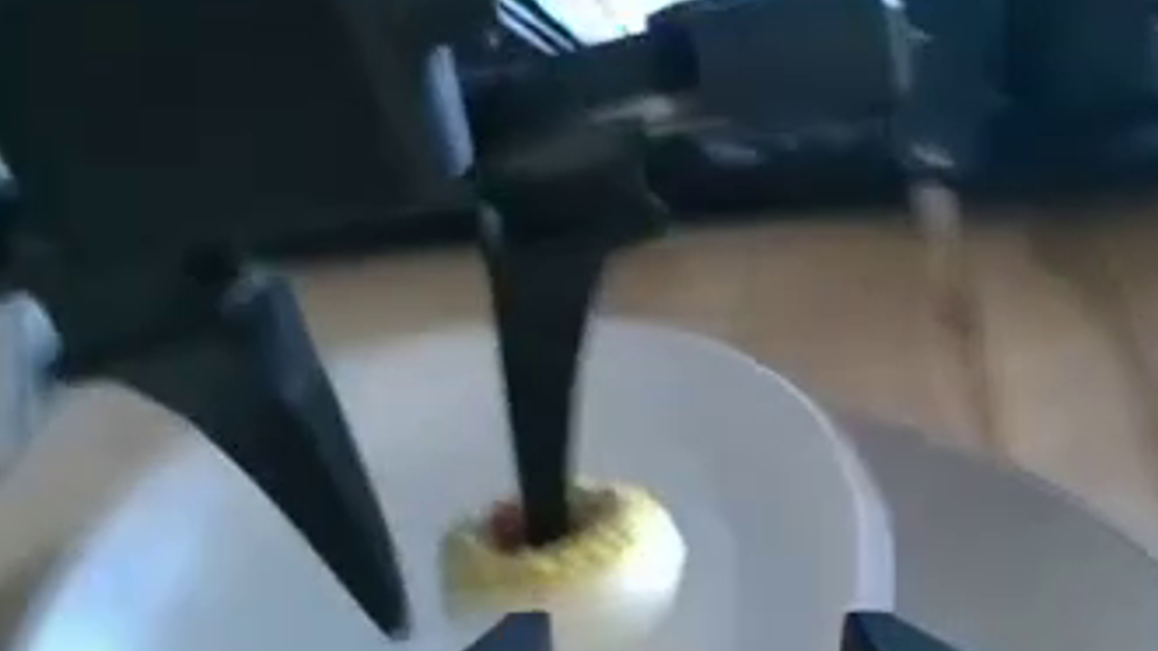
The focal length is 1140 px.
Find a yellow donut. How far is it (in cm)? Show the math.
Pixel: (606, 551)
Edges: (442, 563), (683, 563)
Apparent size = 683 - 442 = 241 px
Actual size ≈ 4.7 cm
Distance from the camera = focal length × actual size / apparent size = 1140 × 4.7 / 241 = 22.2 cm
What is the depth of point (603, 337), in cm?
31.9
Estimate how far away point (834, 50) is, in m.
0.17
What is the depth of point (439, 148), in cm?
13.6
